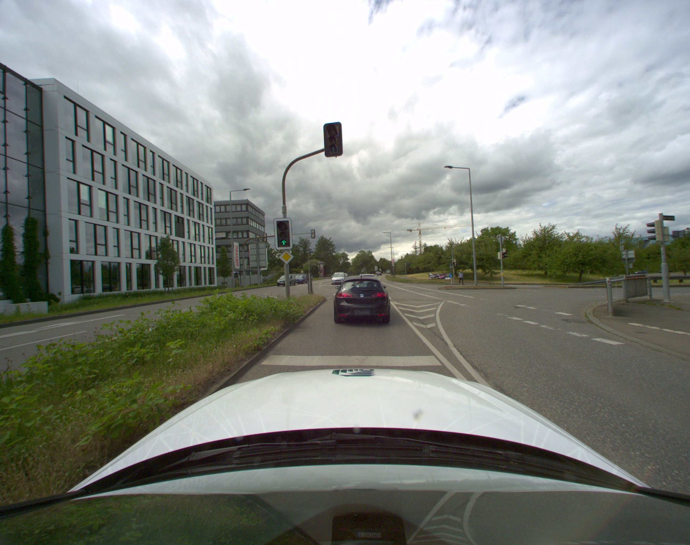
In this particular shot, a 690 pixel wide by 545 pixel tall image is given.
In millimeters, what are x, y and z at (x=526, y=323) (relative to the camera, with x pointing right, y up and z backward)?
(5065, -1493, -7415)

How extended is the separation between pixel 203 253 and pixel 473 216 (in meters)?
41.0

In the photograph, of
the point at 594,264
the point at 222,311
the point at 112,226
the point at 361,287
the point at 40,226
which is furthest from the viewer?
the point at 594,264

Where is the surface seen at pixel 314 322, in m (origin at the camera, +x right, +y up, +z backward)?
(-1.11, -1.60, -8.06)

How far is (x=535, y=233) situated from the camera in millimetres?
39314

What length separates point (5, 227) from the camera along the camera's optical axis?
19083 mm

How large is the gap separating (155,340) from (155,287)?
3465cm

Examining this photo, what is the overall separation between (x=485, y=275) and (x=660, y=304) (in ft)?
113

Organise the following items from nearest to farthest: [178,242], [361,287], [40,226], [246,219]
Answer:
1. [361,287]
2. [40,226]
3. [178,242]
4. [246,219]

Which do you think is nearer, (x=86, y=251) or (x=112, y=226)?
(x=86, y=251)

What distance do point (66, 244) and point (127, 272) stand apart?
22.3 ft

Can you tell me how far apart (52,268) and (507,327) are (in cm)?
3271

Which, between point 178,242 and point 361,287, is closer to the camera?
point 361,287

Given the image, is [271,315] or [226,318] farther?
[271,315]

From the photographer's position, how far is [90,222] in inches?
946

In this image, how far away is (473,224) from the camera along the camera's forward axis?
872 inches

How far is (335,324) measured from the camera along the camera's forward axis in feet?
25.0

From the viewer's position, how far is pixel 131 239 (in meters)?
28.6

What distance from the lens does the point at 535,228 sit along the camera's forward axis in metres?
38.8

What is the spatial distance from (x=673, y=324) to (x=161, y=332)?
1159cm

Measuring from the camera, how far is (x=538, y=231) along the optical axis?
3974 cm

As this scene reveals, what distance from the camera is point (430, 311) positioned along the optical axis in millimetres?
10067

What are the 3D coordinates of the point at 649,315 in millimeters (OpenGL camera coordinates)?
(8875, -1301, -7650)
